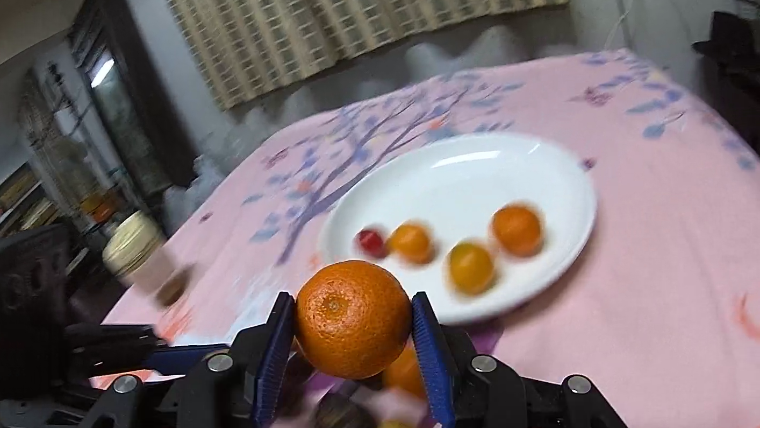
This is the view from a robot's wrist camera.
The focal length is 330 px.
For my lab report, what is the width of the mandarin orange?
The width of the mandarin orange is 4.1 cm.
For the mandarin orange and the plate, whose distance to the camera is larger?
Comparing how far the mandarin orange and the plate are from the camera, the farther is the plate.
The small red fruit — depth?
The depth of the small red fruit is 29.5 cm.
